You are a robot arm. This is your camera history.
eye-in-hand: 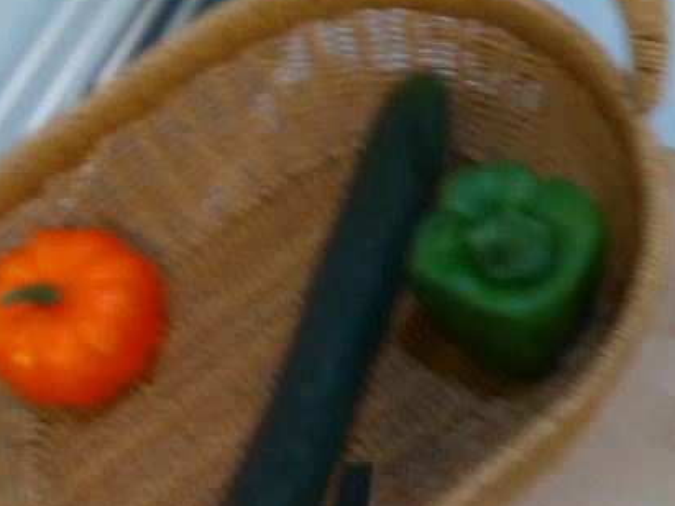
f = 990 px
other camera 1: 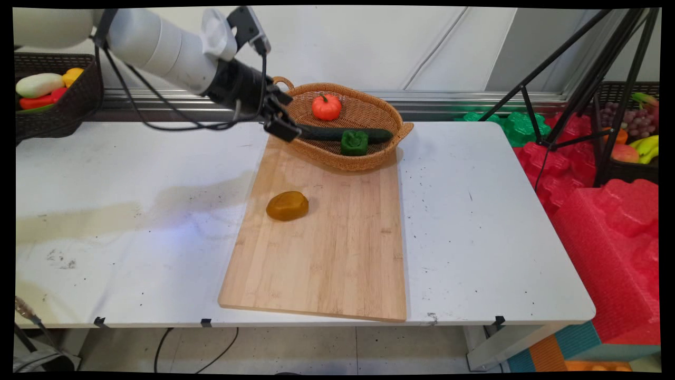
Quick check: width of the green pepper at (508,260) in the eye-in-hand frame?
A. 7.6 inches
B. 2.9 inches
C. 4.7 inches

B.

